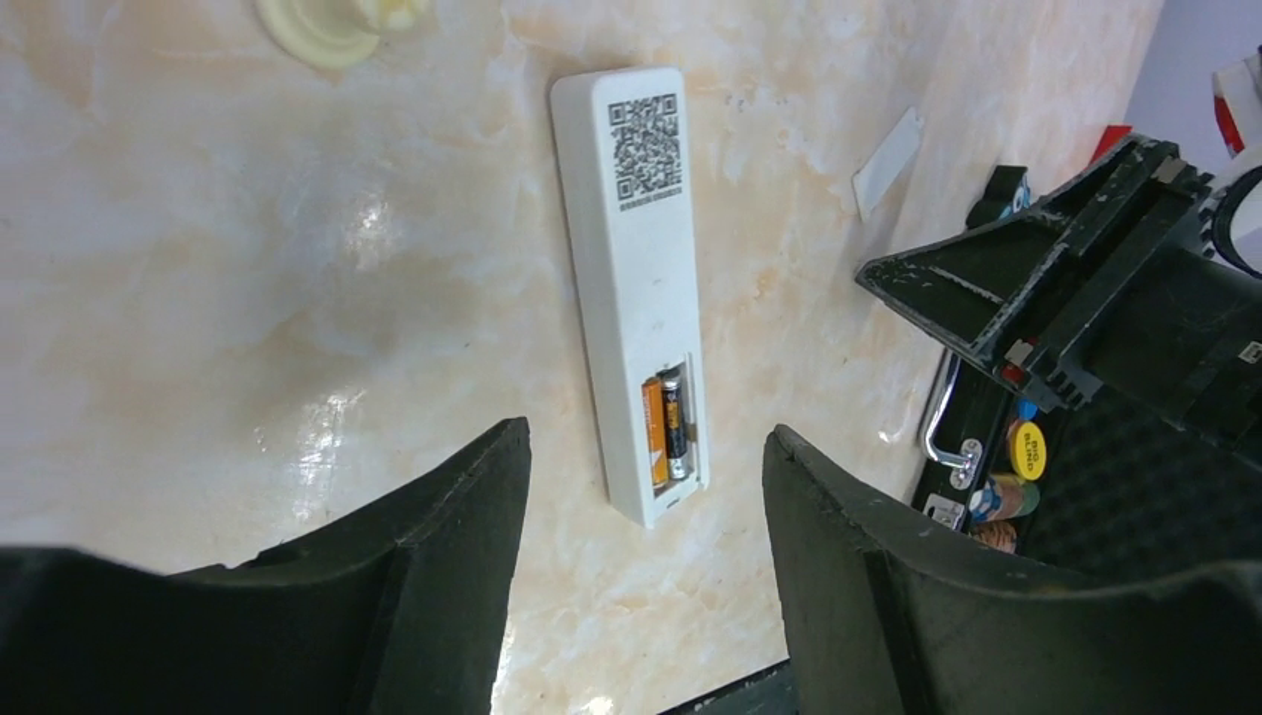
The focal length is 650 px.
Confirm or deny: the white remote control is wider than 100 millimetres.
no

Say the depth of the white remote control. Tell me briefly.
About 184 millimetres from the camera.

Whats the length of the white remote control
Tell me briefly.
146 millimetres or so.

